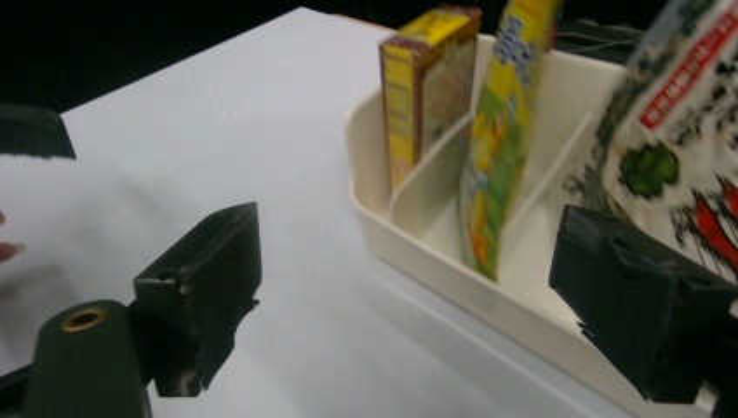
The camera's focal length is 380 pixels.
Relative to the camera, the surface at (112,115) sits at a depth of 38.4 centimeters.
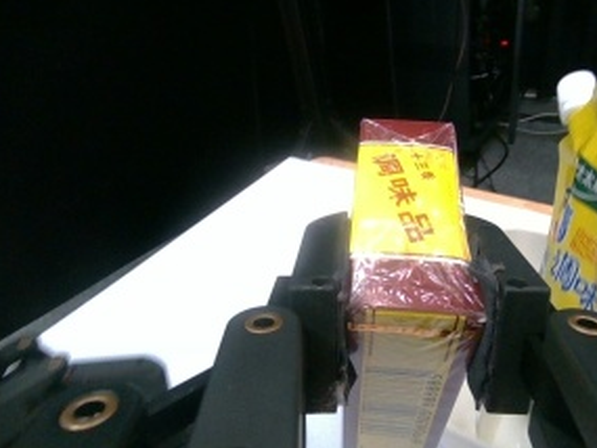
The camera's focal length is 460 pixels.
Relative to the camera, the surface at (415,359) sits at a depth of 8.4 centimeters.
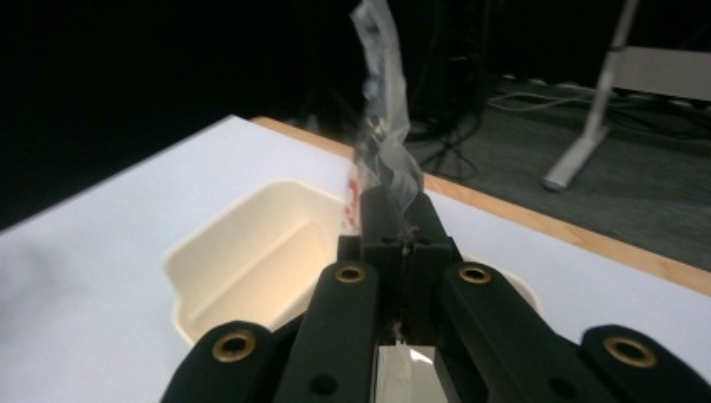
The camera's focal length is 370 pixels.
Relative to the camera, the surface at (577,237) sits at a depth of 36.6 centimeters.
